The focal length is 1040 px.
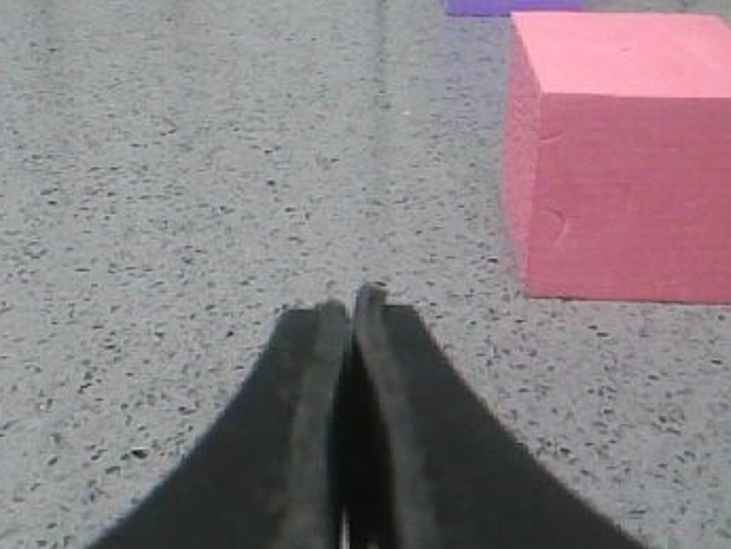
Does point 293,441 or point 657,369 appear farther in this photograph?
point 657,369

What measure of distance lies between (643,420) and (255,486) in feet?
0.575

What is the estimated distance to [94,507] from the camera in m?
0.215

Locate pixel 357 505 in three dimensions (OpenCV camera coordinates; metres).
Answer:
(-0.001, 0.023, 0.107)

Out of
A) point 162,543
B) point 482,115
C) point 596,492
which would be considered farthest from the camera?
point 482,115

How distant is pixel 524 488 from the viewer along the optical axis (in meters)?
0.081

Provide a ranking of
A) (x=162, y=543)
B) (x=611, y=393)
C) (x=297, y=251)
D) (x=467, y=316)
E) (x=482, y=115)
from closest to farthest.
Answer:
(x=162, y=543)
(x=611, y=393)
(x=467, y=316)
(x=297, y=251)
(x=482, y=115)

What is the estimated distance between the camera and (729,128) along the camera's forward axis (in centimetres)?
24.9

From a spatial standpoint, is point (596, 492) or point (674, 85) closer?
point (596, 492)

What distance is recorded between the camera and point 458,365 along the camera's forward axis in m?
0.254

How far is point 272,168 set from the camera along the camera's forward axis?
13.18 inches

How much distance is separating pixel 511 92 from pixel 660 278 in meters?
0.068

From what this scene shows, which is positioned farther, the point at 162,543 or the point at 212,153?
the point at 212,153

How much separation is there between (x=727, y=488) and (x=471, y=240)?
0.102 m

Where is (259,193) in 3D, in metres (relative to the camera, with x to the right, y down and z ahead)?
(-0.033, -0.025, 0.321)

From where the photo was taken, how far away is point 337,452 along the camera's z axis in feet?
0.320

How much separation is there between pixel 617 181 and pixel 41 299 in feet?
0.492

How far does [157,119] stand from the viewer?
36.6 cm

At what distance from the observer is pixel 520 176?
11.13 inches

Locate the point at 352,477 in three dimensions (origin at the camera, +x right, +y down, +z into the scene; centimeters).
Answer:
(-0.1, 2.0, 10.6)

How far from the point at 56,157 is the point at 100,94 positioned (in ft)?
0.170

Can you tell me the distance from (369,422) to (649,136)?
0.570 feet

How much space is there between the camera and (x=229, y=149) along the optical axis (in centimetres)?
34.6
